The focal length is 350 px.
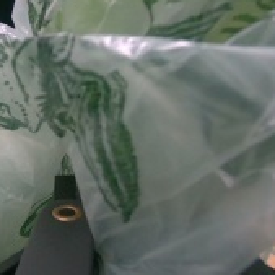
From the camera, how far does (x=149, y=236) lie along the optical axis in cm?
6.9

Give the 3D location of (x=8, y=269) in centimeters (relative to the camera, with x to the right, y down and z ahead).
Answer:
(-2.5, 2.6, 6.6)

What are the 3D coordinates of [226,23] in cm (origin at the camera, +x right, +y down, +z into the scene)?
(1.7, -2.2, 7.1)

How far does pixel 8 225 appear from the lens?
111mm

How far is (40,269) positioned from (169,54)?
4.4cm

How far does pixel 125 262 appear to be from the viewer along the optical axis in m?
0.072

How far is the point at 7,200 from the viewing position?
0.111 m

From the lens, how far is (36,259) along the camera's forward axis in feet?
0.209

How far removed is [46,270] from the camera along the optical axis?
0.201 feet

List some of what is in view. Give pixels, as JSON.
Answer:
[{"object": "bag", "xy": [149, 129]}]

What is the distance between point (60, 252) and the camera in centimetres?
6.6

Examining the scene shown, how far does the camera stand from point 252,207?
0.065m
